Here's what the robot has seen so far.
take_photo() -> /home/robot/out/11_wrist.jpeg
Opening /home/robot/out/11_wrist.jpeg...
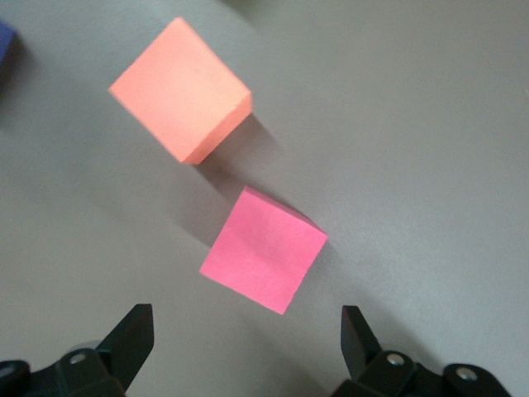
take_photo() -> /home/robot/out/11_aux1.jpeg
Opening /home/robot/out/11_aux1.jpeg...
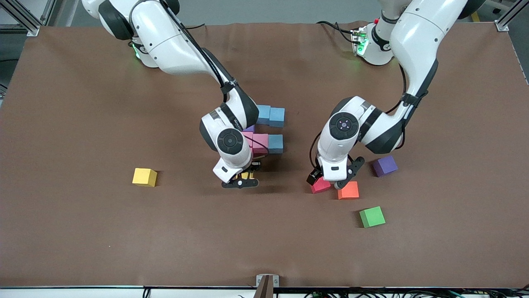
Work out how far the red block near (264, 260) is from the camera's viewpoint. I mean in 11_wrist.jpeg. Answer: 20.1 cm, roughly.
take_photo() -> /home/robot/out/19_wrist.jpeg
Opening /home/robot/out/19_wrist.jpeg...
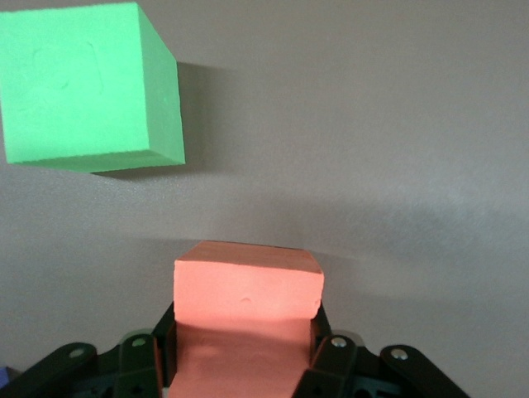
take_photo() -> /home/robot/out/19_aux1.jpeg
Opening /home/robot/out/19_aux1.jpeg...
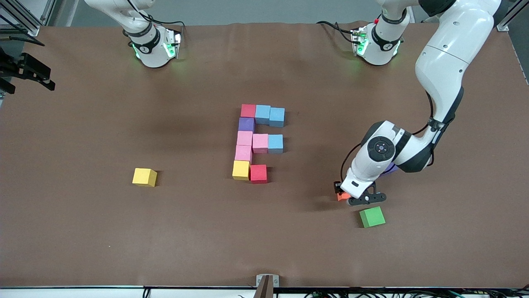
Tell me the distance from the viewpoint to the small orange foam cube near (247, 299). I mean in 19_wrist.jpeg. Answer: The small orange foam cube near (247, 299) sits about 13.2 cm away.
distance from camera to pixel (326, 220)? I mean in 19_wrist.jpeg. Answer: 19.0 cm or so.
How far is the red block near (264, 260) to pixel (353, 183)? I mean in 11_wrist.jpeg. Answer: About 10.4 cm apart.
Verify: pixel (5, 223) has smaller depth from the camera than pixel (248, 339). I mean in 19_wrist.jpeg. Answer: No
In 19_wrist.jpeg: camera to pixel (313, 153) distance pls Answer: It's about 18.9 cm away.
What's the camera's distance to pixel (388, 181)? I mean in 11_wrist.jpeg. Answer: 25.7 cm or so.
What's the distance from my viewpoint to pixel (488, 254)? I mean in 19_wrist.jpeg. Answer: Maybe 19.1 cm.
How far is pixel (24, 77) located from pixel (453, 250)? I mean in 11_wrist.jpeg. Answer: About 36.8 cm.
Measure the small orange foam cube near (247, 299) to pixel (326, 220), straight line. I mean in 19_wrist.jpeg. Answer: Best guess: 7.9 cm.
